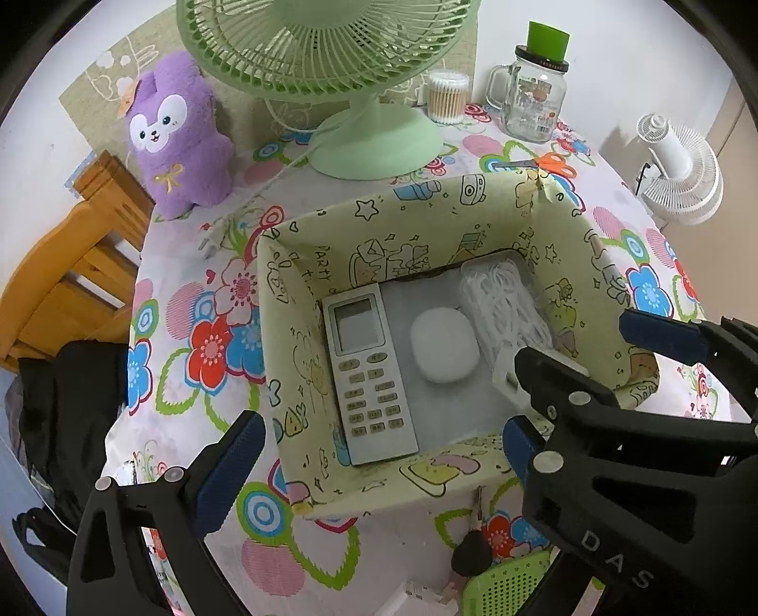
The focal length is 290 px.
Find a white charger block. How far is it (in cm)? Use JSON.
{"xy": [443, 339], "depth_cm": 19.6}
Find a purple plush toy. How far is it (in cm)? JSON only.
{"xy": [183, 155], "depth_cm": 23.0}
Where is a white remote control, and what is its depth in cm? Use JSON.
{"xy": [377, 424], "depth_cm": 17.5}
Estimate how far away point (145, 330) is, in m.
0.249
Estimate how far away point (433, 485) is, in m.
0.101
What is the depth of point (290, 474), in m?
0.105
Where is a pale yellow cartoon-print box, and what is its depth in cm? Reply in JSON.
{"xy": [417, 227], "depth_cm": 17.4}
